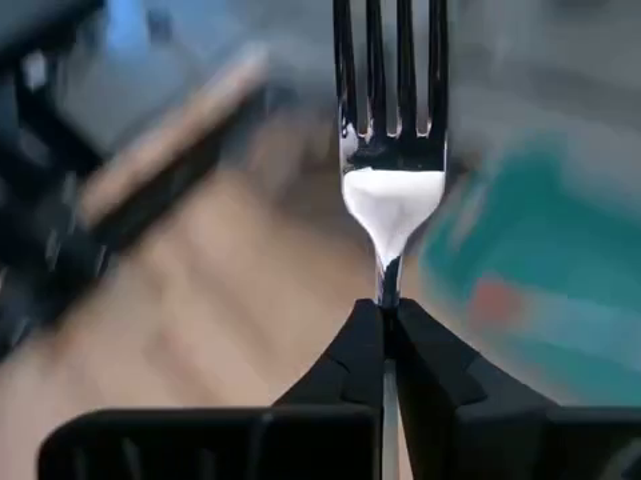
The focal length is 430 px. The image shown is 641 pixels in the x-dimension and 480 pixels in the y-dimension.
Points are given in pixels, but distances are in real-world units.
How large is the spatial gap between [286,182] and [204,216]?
10.3 centimetres

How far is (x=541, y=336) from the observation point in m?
0.289

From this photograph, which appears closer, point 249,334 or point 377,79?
point 377,79

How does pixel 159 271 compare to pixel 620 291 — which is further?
pixel 159 271

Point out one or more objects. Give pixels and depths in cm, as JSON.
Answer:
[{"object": "silver fork", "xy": [393, 196], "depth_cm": 9.9}]

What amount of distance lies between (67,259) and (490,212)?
44.6 cm

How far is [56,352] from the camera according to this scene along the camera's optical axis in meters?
0.470

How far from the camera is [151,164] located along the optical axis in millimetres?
582

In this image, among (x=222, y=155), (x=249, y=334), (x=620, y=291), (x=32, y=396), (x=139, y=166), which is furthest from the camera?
(x=139, y=166)

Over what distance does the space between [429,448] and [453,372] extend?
0.59 inches

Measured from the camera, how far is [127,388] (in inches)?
16.06

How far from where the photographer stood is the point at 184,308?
435mm

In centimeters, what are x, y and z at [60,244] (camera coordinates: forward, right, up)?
(49.6, -28.6, -0.5)

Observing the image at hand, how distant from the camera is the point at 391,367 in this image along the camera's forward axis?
9.2 cm

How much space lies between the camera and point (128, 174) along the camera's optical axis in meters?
0.603

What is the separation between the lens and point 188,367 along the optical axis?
395mm

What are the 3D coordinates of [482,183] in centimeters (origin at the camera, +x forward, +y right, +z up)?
(29.9, 11.5, 4.0)
